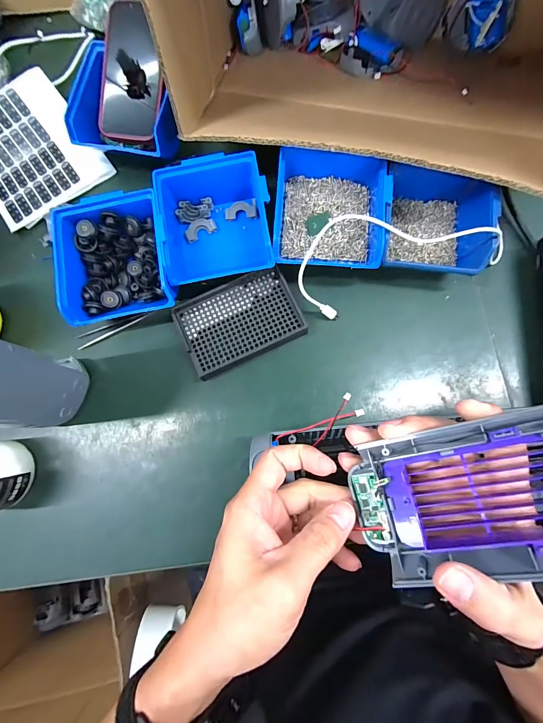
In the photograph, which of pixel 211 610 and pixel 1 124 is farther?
pixel 1 124

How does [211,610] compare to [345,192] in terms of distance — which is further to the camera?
[345,192]

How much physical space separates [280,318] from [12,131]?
46.4 cm

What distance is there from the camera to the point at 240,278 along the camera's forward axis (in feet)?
1.232

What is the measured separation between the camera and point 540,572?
168 mm

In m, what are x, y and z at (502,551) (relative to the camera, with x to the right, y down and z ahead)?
(0.131, 0.107, 0.179)

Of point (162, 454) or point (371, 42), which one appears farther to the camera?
point (371, 42)

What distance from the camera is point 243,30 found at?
396 mm

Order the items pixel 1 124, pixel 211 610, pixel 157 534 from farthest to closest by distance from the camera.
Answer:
pixel 1 124 > pixel 157 534 > pixel 211 610

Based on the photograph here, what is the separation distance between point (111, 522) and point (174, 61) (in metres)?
0.479

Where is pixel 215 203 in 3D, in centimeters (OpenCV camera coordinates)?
(-7.1, -20.1, 40.4)

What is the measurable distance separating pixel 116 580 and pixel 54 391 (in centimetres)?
40.3

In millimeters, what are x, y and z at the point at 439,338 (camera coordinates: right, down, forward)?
(193, -26, 364)

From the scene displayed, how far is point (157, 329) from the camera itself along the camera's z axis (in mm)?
382

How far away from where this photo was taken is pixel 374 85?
0.396m

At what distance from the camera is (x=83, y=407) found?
0.385 m

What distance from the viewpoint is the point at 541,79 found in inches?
15.43

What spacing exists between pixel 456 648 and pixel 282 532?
24.3cm

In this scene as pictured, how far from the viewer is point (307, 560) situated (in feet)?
0.618

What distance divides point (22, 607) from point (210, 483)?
103.8cm

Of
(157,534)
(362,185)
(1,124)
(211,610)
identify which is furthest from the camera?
(1,124)

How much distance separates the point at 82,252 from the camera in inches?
14.82

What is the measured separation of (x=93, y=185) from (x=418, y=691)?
66.1 cm
